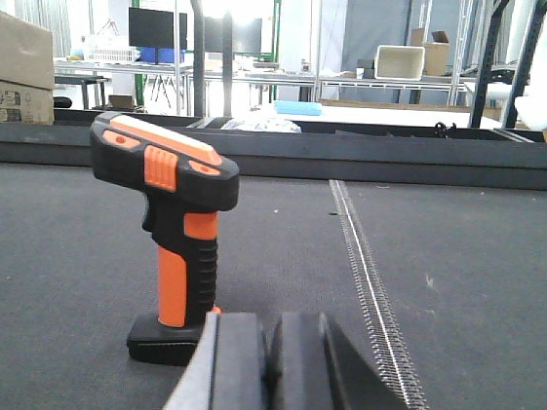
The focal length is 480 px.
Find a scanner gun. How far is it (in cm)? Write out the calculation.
Pixel: (179, 242)
Opposite edges: (164, 129), (164, 363)
Size in the image = 363 - 129 = 234 px
Actual size ≈ 17.7 cm
Depth = focal length · actual size / size in the image = 480 · 17.7 / 234 = 36.3 cm
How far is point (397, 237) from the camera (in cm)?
65.2
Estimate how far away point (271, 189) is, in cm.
84.8
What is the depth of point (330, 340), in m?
0.10
